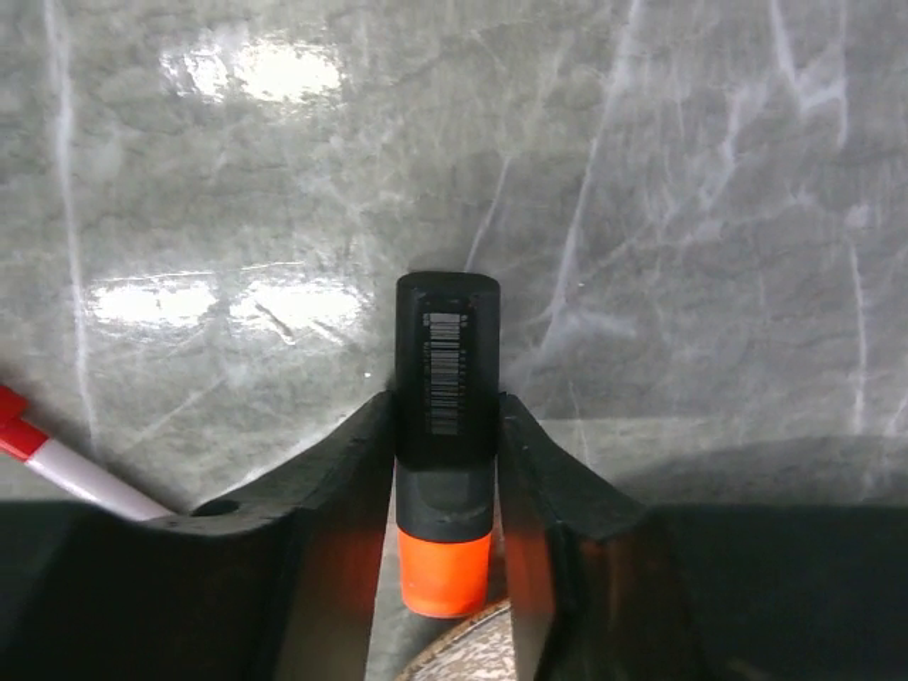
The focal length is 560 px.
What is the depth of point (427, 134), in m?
0.12
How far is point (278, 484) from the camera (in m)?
0.09
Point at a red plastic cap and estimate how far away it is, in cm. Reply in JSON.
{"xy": [26, 439], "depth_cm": 15.2}
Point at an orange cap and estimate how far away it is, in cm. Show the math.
Position in the image: (443, 575)
Endpoints: (400, 573), (487, 576)
Apparent size = √((487 − 400)² + (576 − 573)²) = 87 px
Physical size ≈ 2.5 cm
Depth = focal length × physical size ÷ apparent size = 560 × 2.5 ÷ 87 = 16.1 cm
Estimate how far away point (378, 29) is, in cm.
11.0
